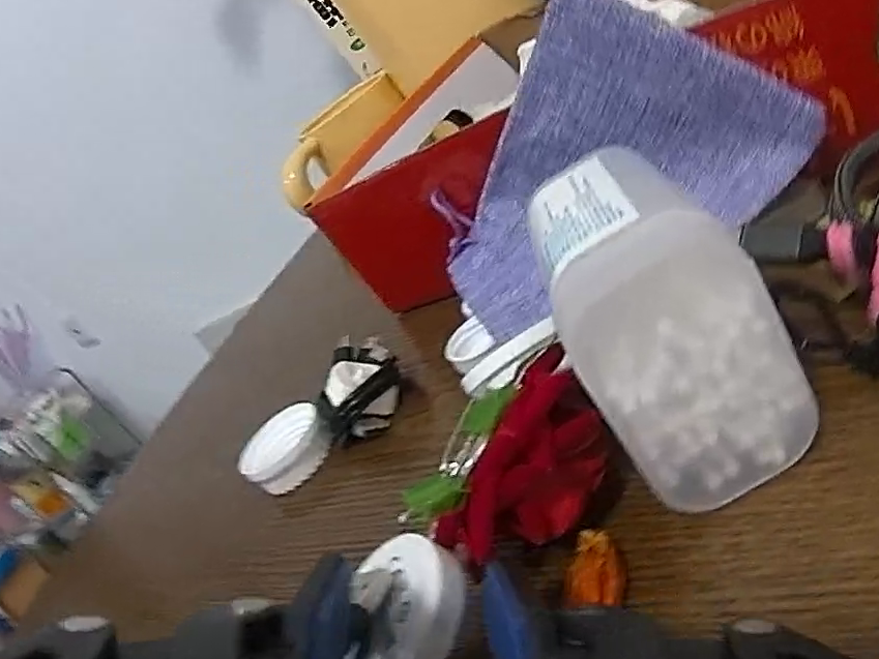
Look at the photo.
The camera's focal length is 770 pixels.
Give me the width of the white bottle cap at [286, 451], please.
Options: 0.024 m | 0.039 m

0.039 m

i need the depth for the white bottle cap at [286, 451]
Options: 0.191 m | 0.500 m | 0.118 m | 0.309 m

0.309 m

